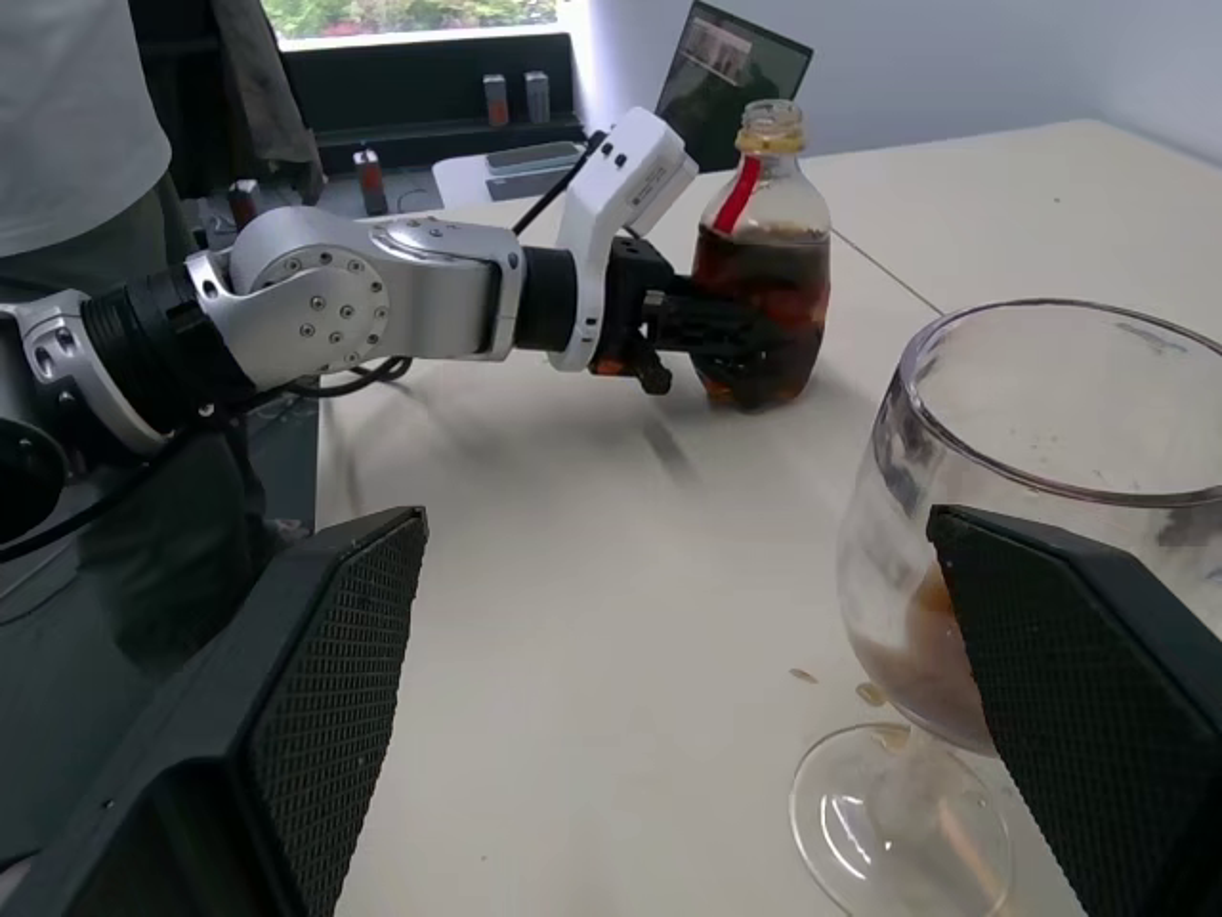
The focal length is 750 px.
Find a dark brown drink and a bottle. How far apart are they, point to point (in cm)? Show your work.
Dark brown drink: pixel (770, 268), depth ≈ 36.1 cm
Bottle: pixel (766, 230), depth ≈ 35.3 cm
Gap in the image plane ≈ 1.7 cm
Depth gap = 36.1 − 35.3 = 0.8 cm
Total distance = √(gap in the image plane² + depth gap²) = √(1.7² + 0.8²) = 1.9 cm
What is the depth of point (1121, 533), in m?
0.12
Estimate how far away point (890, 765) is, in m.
0.25
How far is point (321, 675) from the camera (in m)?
0.07
